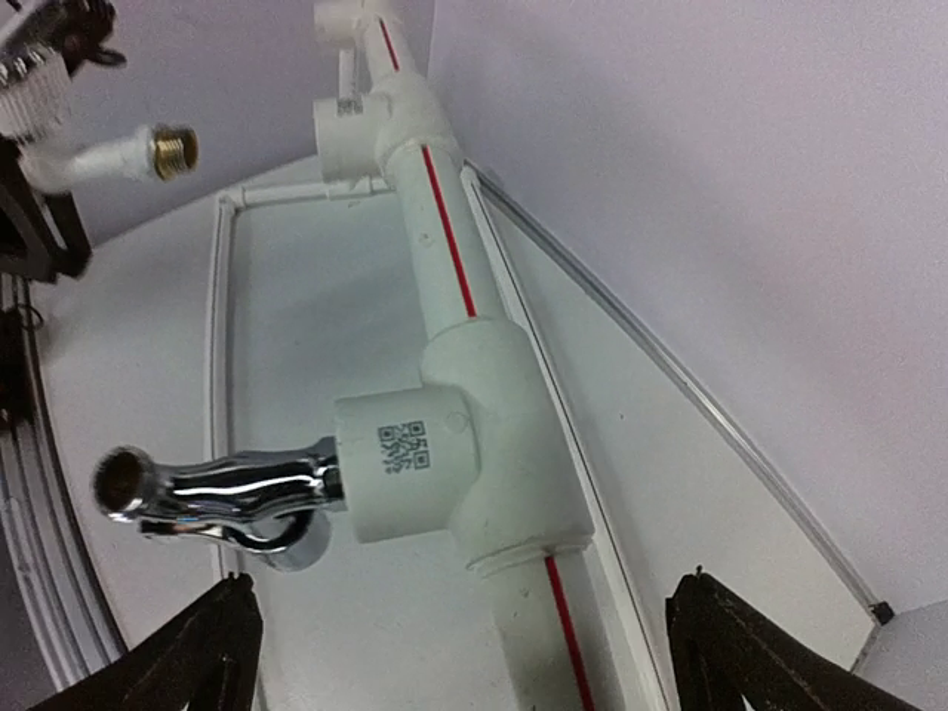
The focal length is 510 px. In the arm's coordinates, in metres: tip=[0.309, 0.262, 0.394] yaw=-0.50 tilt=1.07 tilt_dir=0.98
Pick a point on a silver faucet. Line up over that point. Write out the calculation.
Silver faucet: pixel (258, 502)
Going straight down, the gripper lands at: (403, 652)
Offset right in the image ≈ -0.052 m
Offset up in the image ≈ 0.026 m
Image right, in the arm's axes = (cos(yaw), sin(yaw)) = (cos(-0.50), sin(-0.50)) = (0.878, -0.479)
Image up, in the arm's axes = (-sin(yaw), cos(yaw)) = (0.479, 0.878)
Move = offset right × image right + offset up × image up = -0.052 × (0.878, -0.479) + 0.026 × (0.479, 0.878) = (-0.033, 0.048) m
Goal = tip + move = (0.309, 0.262) + (-0.033, 0.048) = (0.276, 0.310) m
Length of the move = √((-0.033)² + 0.048²) = 0.058 m
Lined up to begin with (within 0.02 m)? 0.058 ≥ 0.02, so no
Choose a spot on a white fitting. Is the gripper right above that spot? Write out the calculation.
White fitting: pixel (406, 445)
Going straight down, the gripper lands at: (403, 652)
Offset right in the image ≈ -0.015 m
Offset up in the image ≈ 0.038 m
Image right, in the arm's axes = (cos(yaw), sin(yaw)) = (cos(-0.50), sin(-0.50)) = (0.878, -0.479)
Image up, in the arm's axes = (-sin(yaw), cos(yaw)) = (0.479, 0.878)
Move = offset right × image right + offset up × image up = -0.015 × (0.878, -0.479) + 0.038 × (0.479, 0.878) = (0.005, 0.041) m
Goal = tip + move = (0.309, 0.262) + (0.005, 0.041) = (0.314, 0.303) m
Length of the move = √(0.005² + 0.041²) = 0.041 m
Lined up (within 0.02 m)? 0.041 ≥ 0.02, so no
